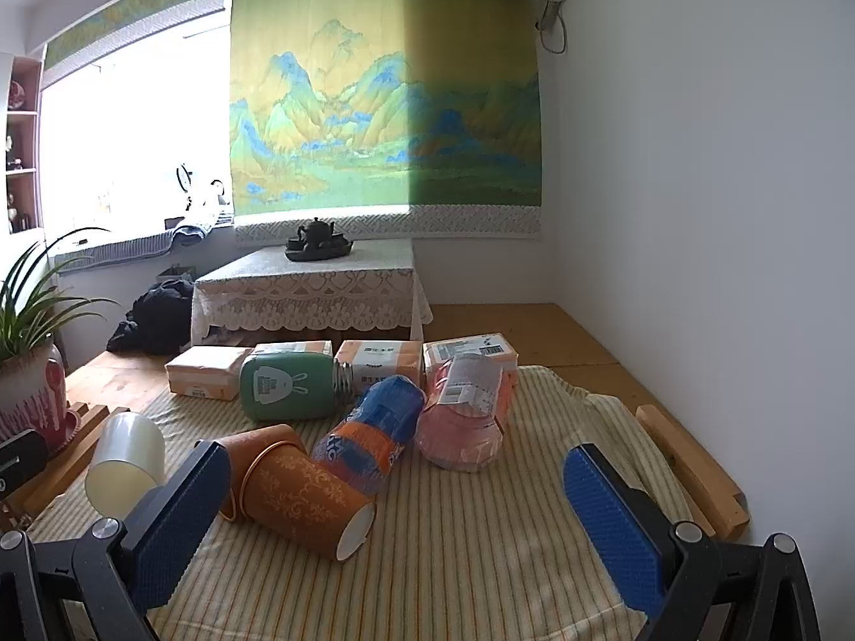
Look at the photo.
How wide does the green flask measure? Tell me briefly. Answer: Roughly 2.9 inches.
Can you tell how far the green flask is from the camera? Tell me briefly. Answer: Maybe 15.9 inches.
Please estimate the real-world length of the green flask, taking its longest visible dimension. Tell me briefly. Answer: Looks like 4.8 inches.
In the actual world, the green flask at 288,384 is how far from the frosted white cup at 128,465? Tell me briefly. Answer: Around 7.6 inches.
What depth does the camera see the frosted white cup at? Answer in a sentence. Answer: It's roughly 9.8 inches from the lens.
